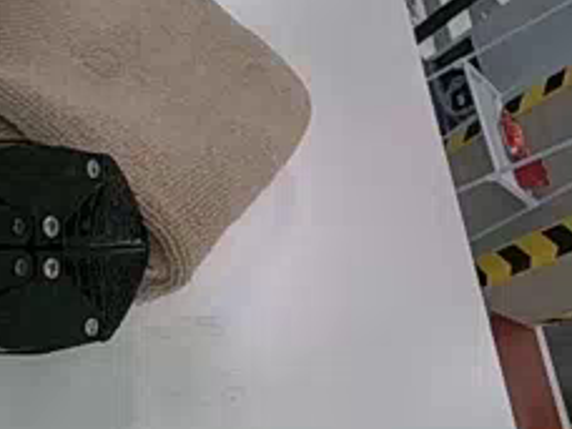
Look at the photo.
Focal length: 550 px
Q1. What's the camera's distance to the point at <425, 362> (m)?
A1. 0.38

Q2. What's the camera depth reading for the point at <558, 262> (m)?
A2. 2.04

Q3. Which of these two is further from the camera: the point at <513, 304>, the point at <344, 317>?
A3. point at <513, 304>

Q4. Which of the point at <528, 425> and the point at <415, 166> is at the front, depth-wise?
A4. point at <415, 166>

Q5. Distance of the point at <520, 380> from the lens (m)?
A5. 2.41

Q6. Not the pixel distance, the real one: how far is the point at <344, 317> from the point at <528, 425> (m)?
A6. 2.35

Q7. Give me the direct distance from the point at <558, 262> to the point at <513, 304>. In m, please.
A7. 0.40

